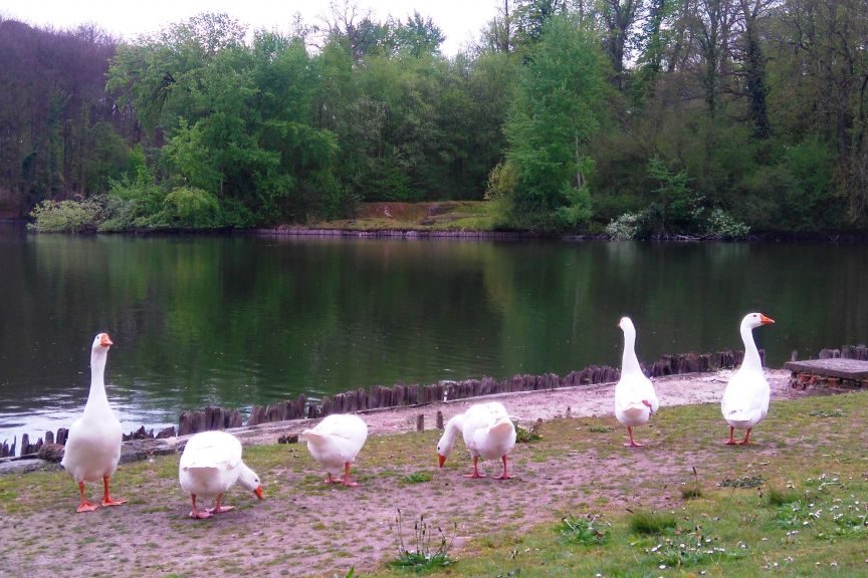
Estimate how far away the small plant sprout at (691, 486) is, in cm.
915.6
